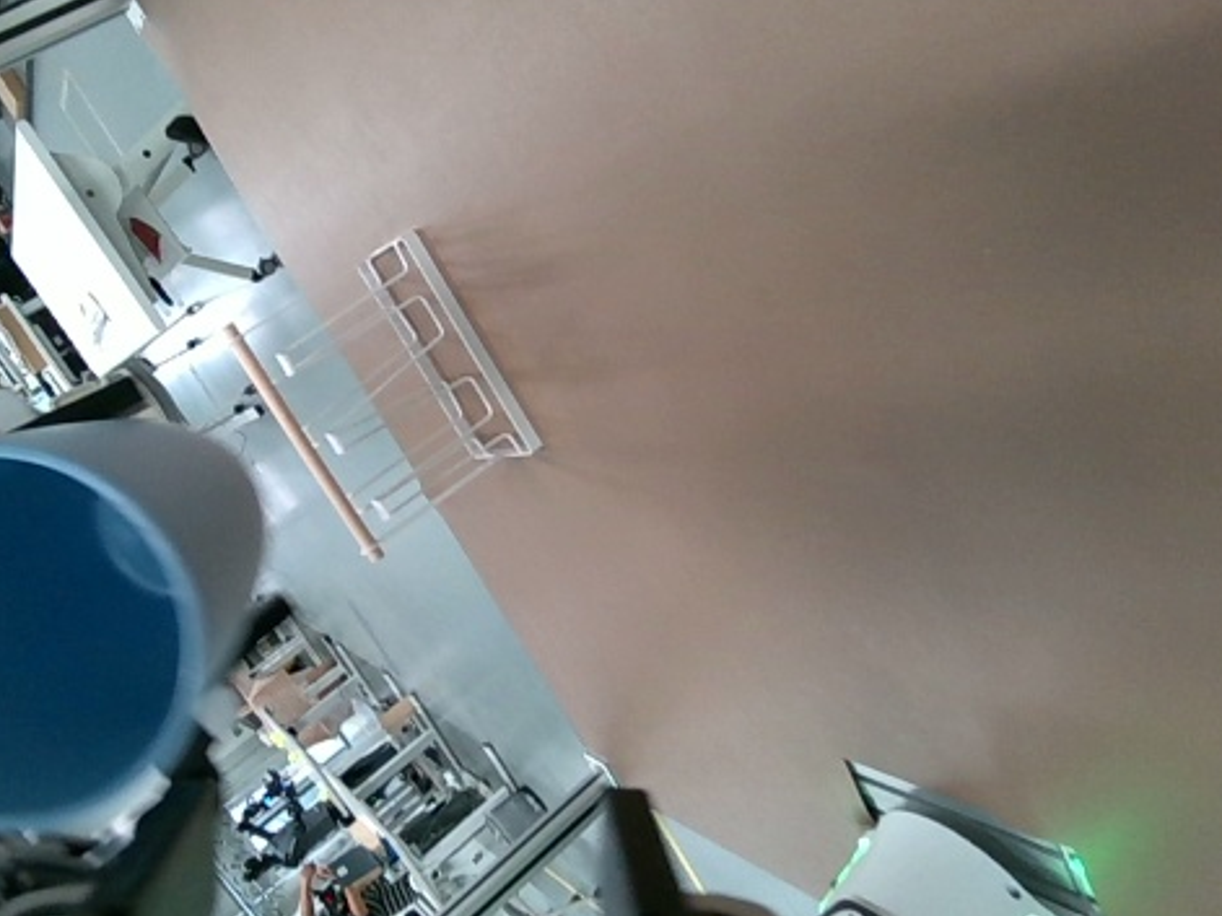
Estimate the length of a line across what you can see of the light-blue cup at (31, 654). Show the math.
Actual span ≈ 7.1 cm
Edge pixels: (31, 432), (31, 829)
Apparent span = 829 − 432 = 397 px
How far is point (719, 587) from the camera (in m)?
0.852
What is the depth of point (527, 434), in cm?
96.4
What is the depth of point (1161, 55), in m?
0.352
